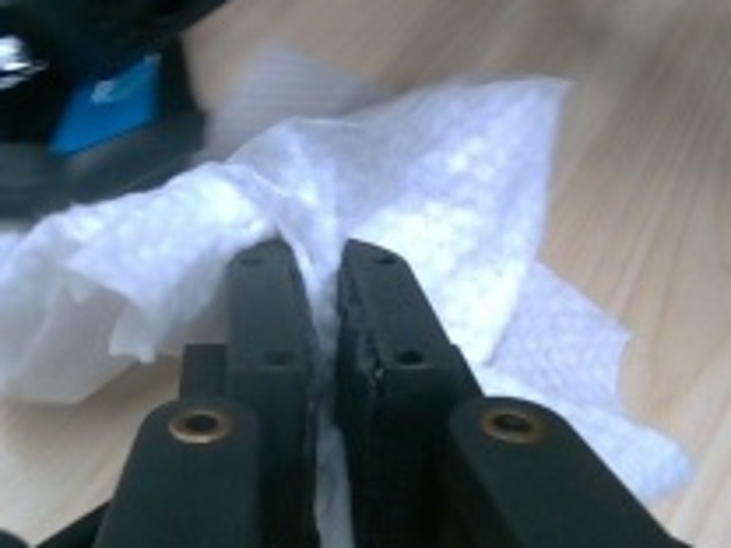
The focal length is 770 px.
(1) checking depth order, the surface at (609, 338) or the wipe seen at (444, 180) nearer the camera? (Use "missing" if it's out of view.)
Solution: the wipe seen at (444, 180)
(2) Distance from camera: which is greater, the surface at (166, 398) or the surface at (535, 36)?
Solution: the surface at (535, 36)
